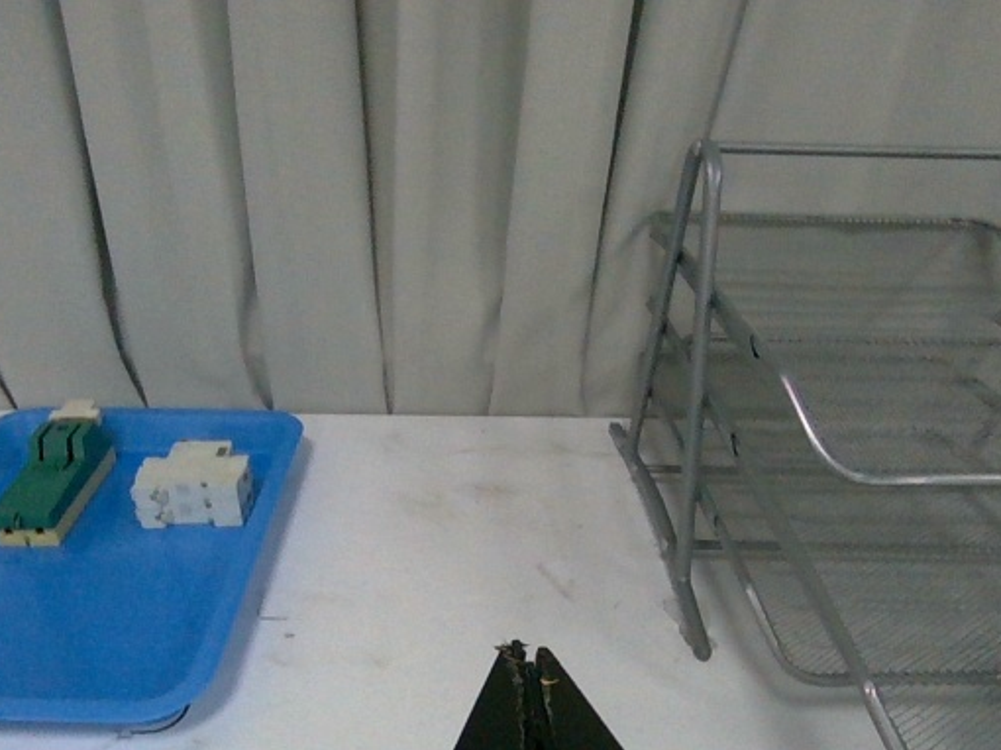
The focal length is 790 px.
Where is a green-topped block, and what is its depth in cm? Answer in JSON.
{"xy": [53, 480], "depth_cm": 57.3}
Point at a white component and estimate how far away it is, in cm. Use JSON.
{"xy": [193, 483], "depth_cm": 55.1}
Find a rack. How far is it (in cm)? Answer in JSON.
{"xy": [693, 411], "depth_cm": 46.7}
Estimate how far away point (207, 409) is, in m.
0.679
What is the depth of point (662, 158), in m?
0.571
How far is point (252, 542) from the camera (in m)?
0.517
